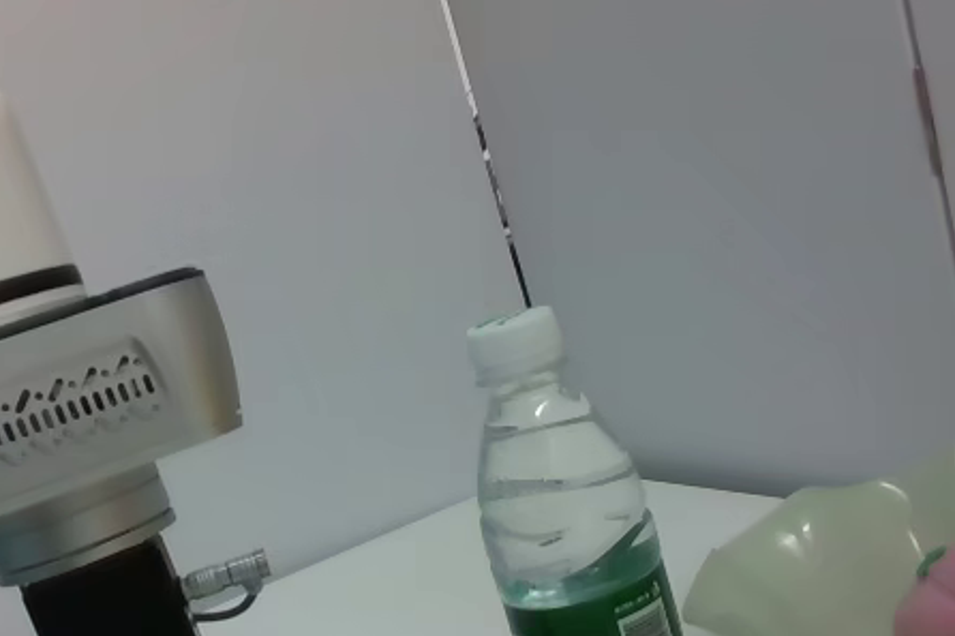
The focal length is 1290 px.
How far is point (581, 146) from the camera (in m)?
0.82
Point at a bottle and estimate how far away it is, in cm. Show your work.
Location: (570, 534)
Endpoints: (498, 582), (656, 535)
Span in pixels = √((656 - 498)² + (582 - 535)²) = 165 px
Physical span ≈ 5.8 cm
Distance = focal length × physical span / span in pixels = 1290 × 5.8 / 165 = 45.3 cm
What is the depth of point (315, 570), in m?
0.90
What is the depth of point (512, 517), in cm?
44.5
